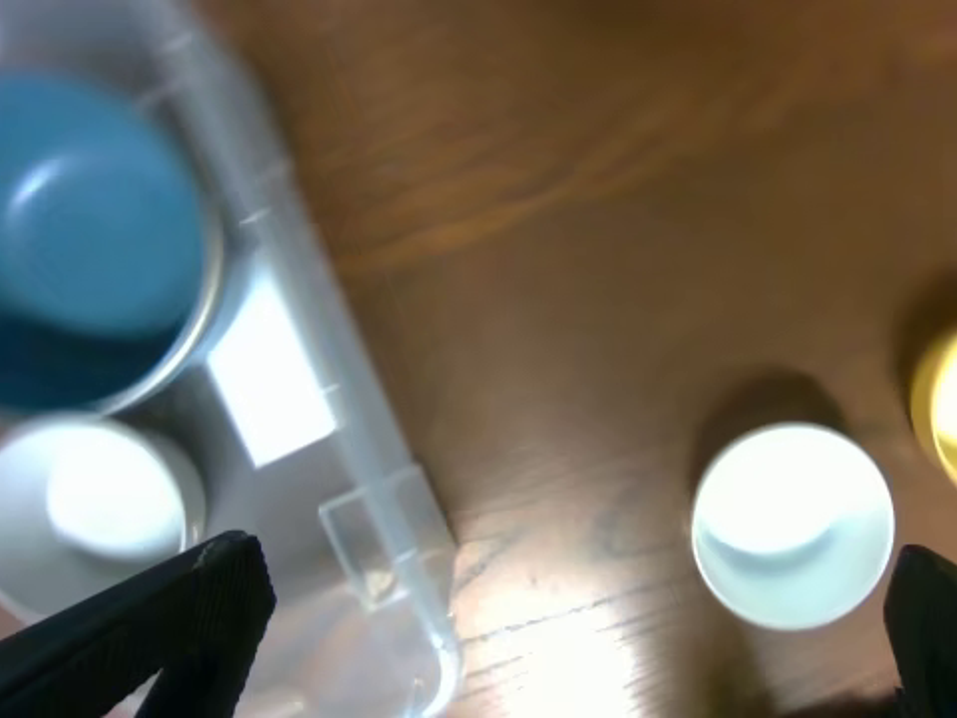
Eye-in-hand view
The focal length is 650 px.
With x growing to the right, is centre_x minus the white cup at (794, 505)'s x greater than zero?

no

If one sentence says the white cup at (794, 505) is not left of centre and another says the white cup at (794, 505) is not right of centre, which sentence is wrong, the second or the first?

the second

